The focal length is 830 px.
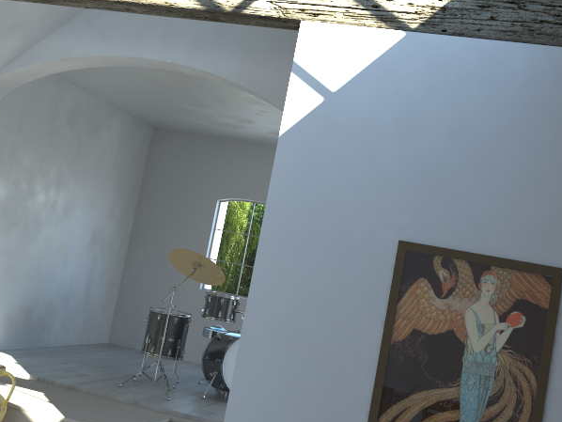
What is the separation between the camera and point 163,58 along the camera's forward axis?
5715 mm

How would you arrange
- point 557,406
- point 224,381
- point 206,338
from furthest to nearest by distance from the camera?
point 206,338 > point 224,381 > point 557,406

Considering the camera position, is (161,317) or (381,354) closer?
(381,354)

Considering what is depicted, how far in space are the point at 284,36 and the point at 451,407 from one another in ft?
9.18

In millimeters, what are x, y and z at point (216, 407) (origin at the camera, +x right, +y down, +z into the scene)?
(-596, 1817, 7832)

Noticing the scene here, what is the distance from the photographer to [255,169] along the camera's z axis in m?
10.9

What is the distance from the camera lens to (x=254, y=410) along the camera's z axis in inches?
156

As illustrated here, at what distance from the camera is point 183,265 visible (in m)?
8.43

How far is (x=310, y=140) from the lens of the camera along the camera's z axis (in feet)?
13.3

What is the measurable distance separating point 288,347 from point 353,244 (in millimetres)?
572

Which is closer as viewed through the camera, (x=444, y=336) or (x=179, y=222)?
(x=444, y=336)

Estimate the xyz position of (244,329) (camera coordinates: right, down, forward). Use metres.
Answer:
(-0.17, 0.56, 4.02)

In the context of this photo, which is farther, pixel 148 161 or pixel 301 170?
pixel 148 161

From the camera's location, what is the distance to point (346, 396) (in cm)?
386

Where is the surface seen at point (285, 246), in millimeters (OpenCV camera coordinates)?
(21, 170, 4016)

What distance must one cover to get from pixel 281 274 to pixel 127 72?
4579mm

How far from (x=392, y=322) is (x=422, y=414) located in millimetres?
418

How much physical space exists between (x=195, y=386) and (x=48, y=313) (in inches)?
79.8

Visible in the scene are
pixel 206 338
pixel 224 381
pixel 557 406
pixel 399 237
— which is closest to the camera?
pixel 557 406

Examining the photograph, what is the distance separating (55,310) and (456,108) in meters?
6.97

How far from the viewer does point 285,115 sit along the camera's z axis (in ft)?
13.4

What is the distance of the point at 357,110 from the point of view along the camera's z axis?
4.00 meters

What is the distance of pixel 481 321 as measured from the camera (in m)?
3.74
